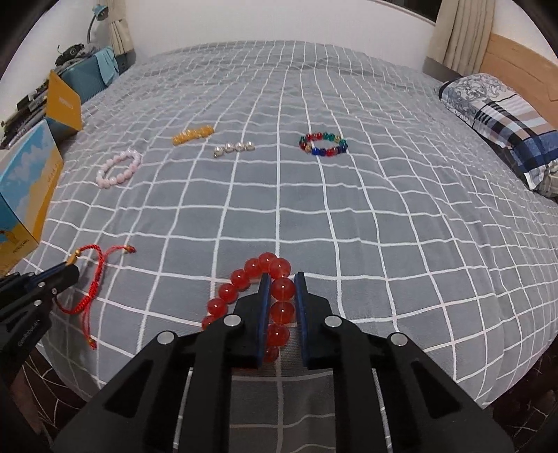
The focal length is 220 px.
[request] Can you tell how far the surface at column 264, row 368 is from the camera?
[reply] 11.4 centimetres
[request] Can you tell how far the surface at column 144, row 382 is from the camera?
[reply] 4.2 centimetres
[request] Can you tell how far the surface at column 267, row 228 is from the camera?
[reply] 18.9 centimetres
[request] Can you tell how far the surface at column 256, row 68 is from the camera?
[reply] 62.1 centimetres
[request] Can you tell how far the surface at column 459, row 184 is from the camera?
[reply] 25.7 centimetres
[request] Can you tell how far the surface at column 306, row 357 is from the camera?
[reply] 6.3 centimetres
